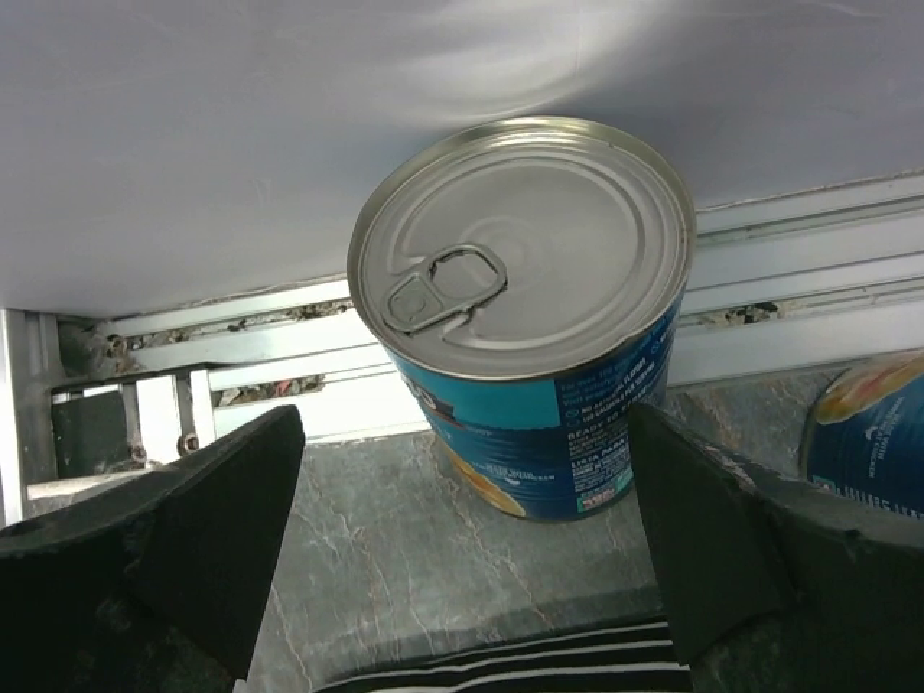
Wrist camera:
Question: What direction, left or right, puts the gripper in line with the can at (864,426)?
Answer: Right for the can at (864,426).

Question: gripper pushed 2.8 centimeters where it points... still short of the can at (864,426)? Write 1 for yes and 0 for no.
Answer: 0

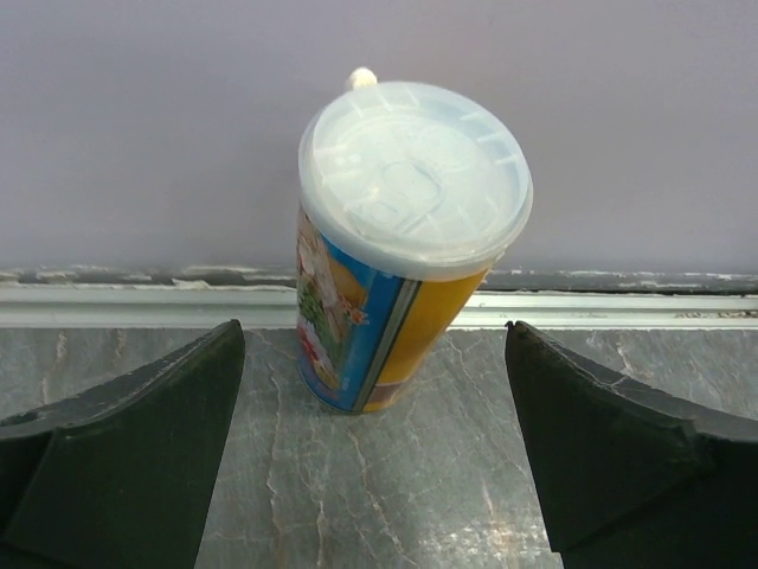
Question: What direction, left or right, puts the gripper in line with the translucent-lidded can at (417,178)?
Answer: Right for the translucent-lidded can at (417,178).

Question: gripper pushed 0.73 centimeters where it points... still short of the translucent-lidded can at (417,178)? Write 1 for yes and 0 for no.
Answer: 1

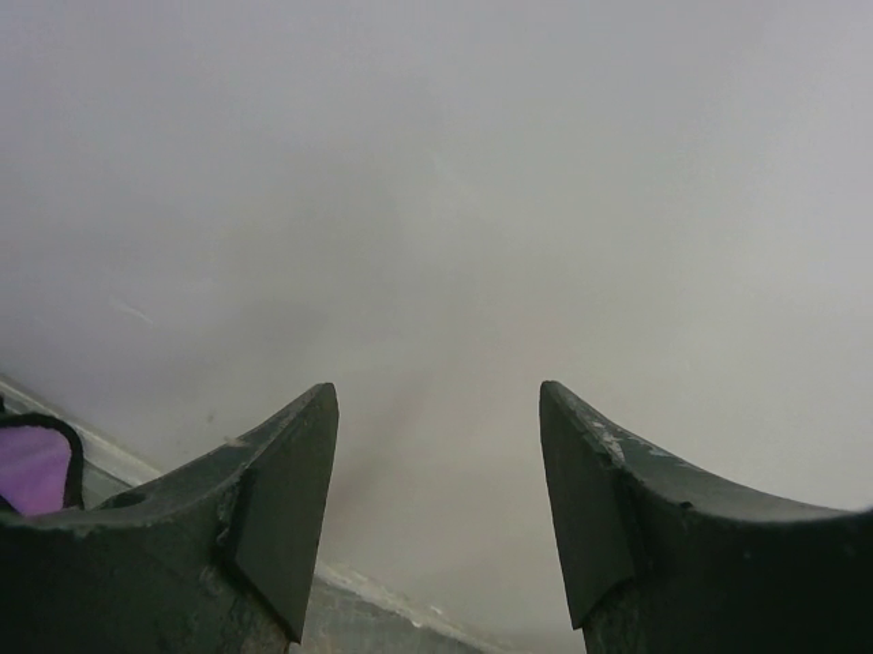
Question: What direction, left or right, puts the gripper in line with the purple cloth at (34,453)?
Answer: Left for the purple cloth at (34,453).

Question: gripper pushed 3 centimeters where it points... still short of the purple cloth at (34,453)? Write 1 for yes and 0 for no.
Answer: 1

